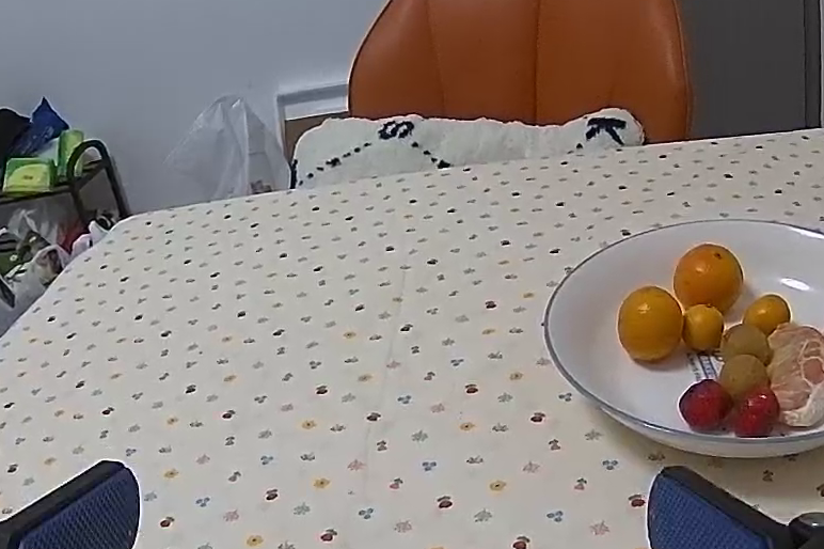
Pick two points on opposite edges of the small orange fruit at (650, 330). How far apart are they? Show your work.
Actual size ≈ 4.0 cm
Edges: (650, 286), (650, 362)
Apparent size = 362 - 286 = 76 px
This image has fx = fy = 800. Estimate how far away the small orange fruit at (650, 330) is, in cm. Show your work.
Depth = focal length × actual size / apparent size = 800 × 4.0 / 76 = 42.1 cm
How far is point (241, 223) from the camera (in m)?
0.70
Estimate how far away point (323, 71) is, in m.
1.91
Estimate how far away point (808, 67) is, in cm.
173.2
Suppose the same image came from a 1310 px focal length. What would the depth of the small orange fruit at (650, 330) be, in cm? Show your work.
Depth = focal length × actual size / apparent size = 1310 × 4.0 / 76 = 68.9 cm
